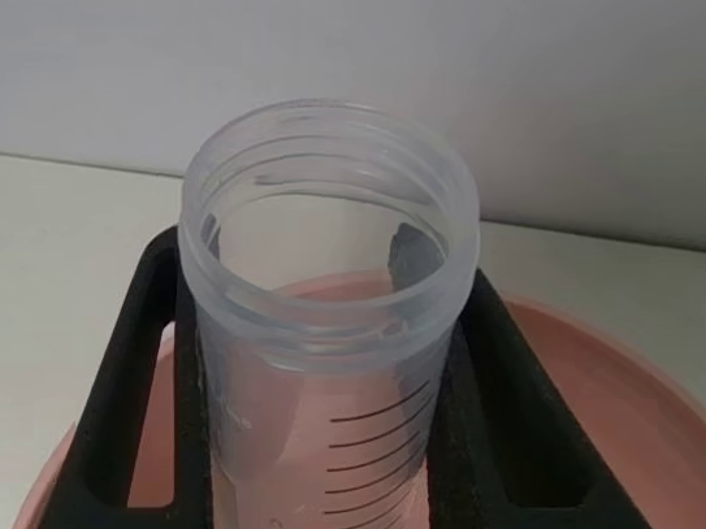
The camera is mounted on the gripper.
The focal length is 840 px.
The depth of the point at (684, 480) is 17.9 cm.
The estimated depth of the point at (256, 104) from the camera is 23.7 cm.
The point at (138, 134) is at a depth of 25.6 cm.
